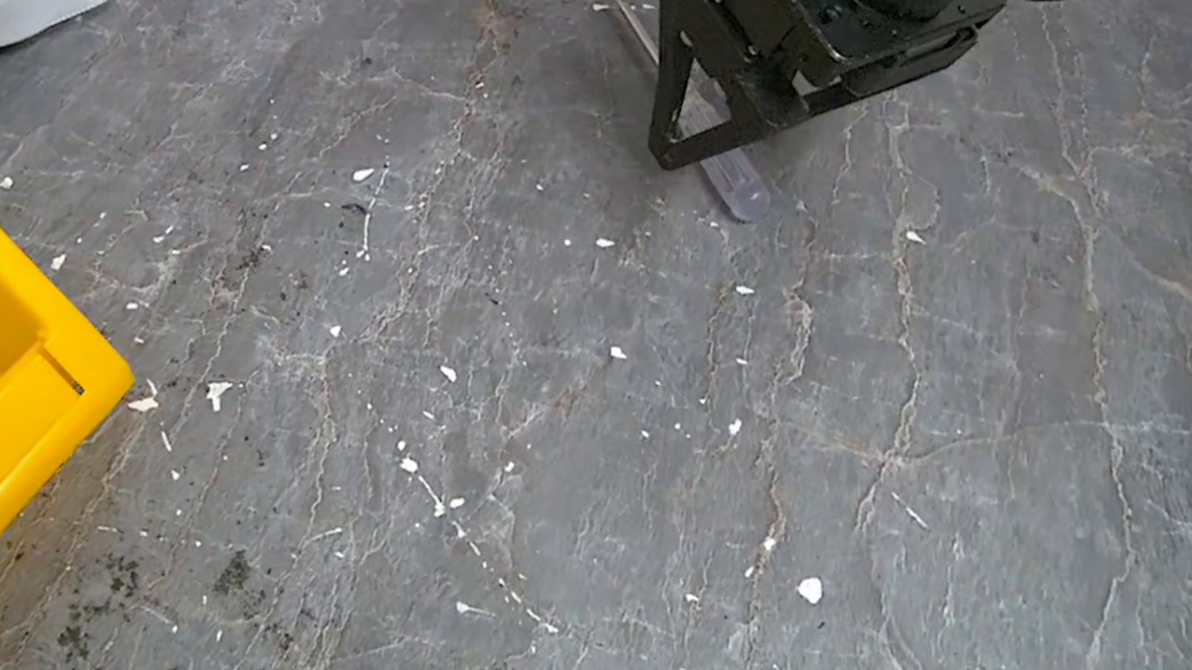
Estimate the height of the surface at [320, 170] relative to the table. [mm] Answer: 0
